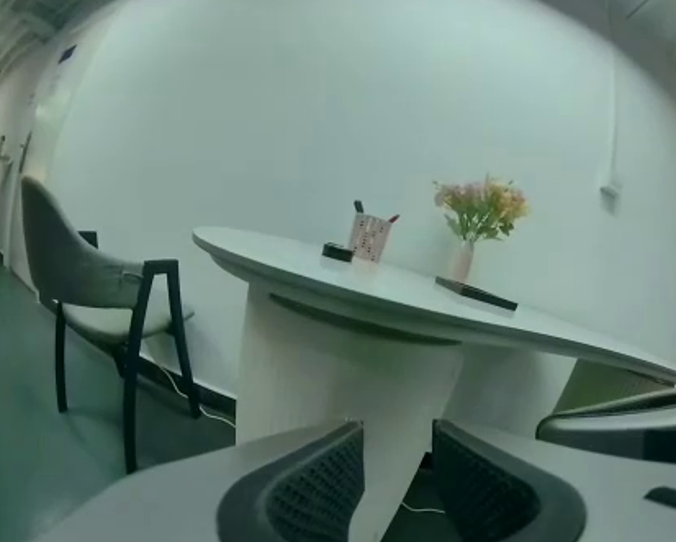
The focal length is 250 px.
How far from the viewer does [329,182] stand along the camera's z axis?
87.5 cm

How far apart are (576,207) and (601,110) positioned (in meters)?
0.562

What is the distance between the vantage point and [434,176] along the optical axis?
2.640 feet

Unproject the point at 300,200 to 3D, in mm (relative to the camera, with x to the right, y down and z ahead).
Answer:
(-136, -248, 896)

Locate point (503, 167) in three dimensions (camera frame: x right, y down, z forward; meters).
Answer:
(0.578, -0.403, 0.755)

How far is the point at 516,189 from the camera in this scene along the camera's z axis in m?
0.556

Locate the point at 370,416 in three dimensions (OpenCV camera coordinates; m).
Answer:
(0.034, 0.181, 0.276)

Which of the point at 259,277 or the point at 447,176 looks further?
the point at 447,176

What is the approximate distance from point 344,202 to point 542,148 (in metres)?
0.802

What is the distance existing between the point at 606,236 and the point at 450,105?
84.5cm

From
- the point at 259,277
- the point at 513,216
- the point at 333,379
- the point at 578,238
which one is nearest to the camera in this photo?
the point at 259,277

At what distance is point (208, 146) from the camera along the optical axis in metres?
0.979

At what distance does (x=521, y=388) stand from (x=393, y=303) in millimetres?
947

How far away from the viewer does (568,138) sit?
2.271ft

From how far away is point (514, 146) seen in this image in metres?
0.744

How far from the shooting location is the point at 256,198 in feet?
3.051

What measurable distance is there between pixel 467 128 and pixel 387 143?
304 millimetres

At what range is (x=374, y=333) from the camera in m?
0.264

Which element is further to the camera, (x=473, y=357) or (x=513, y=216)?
(x=473, y=357)

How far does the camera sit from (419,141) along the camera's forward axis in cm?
81.3

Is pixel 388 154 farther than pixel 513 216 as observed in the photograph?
Yes

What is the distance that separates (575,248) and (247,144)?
133.9cm

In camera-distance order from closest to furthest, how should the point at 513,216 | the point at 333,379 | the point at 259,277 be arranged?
the point at 259,277
the point at 333,379
the point at 513,216
